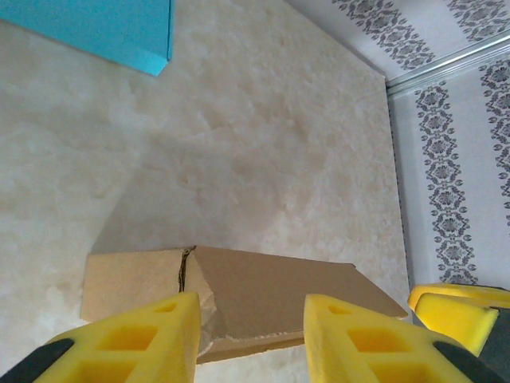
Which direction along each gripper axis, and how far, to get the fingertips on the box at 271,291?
0.4 inches to the right, 1.6 inches down and 2.0 inches forward
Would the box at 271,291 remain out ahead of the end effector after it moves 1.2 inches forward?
Yep
